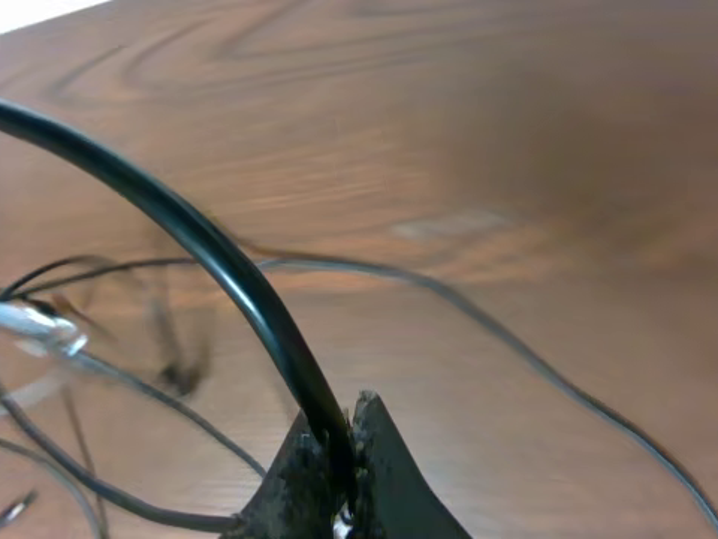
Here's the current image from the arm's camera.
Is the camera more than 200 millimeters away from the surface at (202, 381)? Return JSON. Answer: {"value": true}
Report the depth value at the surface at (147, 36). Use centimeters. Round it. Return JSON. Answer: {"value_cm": 48}
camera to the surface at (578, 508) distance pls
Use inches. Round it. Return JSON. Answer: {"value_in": 12}
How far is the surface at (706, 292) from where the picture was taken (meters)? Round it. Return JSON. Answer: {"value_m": 0.32}
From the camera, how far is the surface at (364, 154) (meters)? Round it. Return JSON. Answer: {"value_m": 0.39}
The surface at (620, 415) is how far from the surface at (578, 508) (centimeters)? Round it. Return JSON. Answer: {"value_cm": 6}
